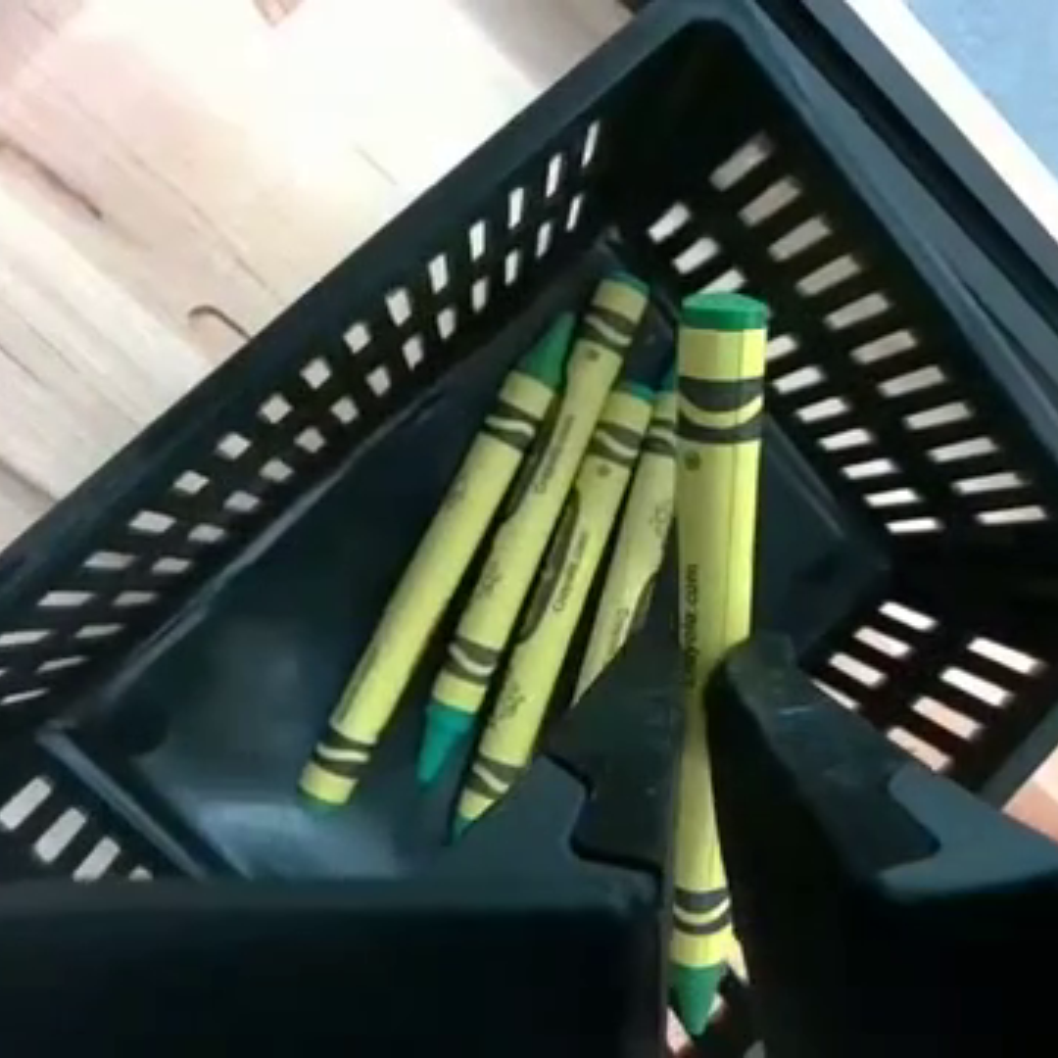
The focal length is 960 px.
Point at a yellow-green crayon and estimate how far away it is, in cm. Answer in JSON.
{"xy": [609, 324], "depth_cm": 16.3}
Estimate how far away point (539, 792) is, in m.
0.069
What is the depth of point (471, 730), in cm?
16.3
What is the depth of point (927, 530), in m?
0.169
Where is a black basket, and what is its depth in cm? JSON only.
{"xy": [69, 739], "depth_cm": 14.9}
